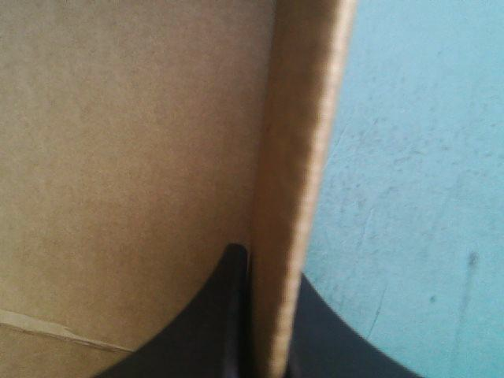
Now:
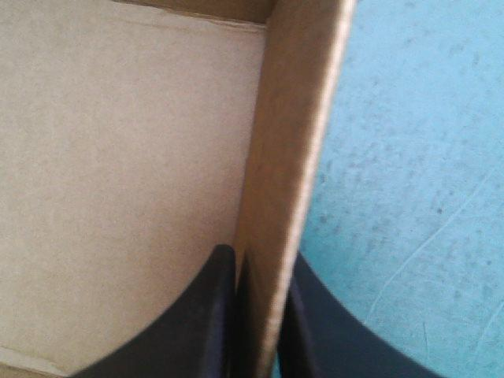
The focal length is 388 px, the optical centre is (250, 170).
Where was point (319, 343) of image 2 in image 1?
on the gripper
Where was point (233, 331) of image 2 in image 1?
on the gripper
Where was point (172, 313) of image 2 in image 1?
on the gripper
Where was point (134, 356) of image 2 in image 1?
on the gripper
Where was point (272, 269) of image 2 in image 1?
on the gripper
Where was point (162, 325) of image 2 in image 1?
on the gripper
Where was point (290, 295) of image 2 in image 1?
on the gripper
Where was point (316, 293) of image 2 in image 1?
on the gripper
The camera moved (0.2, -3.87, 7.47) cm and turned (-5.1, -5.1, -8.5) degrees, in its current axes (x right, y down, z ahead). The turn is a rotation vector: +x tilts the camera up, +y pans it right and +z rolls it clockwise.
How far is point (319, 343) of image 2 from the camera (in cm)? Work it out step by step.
Match in image 1: it moves with the camera, so can't triangulate
Depth ≈ 7.0 cm
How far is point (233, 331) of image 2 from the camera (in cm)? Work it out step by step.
Match in image 1: it moves with the camera, so can't triangulate
Depth ≈ 11.2 cm
